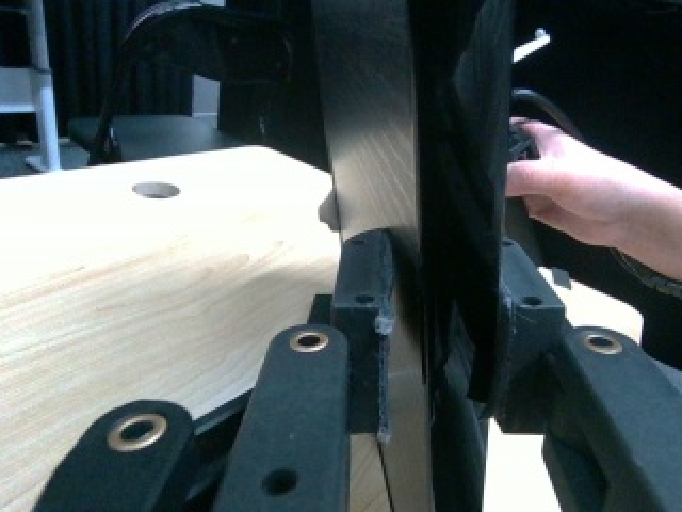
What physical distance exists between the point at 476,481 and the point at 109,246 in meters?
0.401

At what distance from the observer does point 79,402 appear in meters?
0.272

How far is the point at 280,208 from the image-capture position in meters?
0.559

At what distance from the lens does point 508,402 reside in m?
0.082

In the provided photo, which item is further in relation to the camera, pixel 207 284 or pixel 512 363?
pixel 207 284

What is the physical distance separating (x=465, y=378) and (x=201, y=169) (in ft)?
1.920

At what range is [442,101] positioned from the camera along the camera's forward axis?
69 mm

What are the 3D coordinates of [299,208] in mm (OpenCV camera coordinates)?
(-48, -58, 570)

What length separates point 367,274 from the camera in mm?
91

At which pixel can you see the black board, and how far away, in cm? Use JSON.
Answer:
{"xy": [433, 161], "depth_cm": 7.3}

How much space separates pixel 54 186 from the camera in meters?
0.502

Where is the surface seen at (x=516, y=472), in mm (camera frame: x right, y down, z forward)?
(107, 132, 271)

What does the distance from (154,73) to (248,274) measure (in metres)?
2.196

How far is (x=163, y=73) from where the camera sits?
7.543ft

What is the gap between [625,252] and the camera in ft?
1.085

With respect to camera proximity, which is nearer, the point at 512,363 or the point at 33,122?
the point at 512,363

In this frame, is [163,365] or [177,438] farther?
[163,365]

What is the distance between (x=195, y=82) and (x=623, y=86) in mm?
2101
